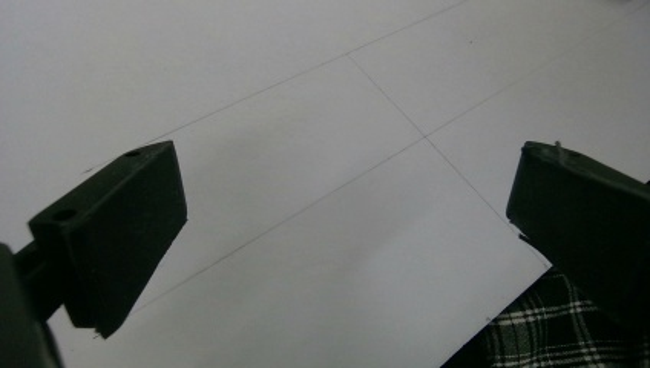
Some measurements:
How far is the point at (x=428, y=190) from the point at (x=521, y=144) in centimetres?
8.2
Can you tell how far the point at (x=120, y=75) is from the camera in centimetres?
23.4
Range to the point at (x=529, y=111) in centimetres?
24.3
